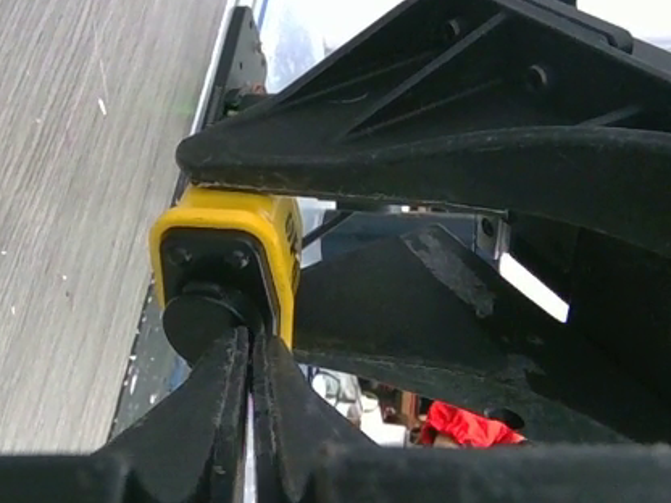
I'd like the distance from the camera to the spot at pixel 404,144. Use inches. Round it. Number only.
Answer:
6
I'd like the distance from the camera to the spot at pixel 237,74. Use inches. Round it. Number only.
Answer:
19
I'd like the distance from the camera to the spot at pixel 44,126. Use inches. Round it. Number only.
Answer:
11
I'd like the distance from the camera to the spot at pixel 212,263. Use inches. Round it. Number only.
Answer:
6
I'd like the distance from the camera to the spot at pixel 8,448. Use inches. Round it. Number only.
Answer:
10
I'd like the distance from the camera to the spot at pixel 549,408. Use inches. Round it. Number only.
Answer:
7
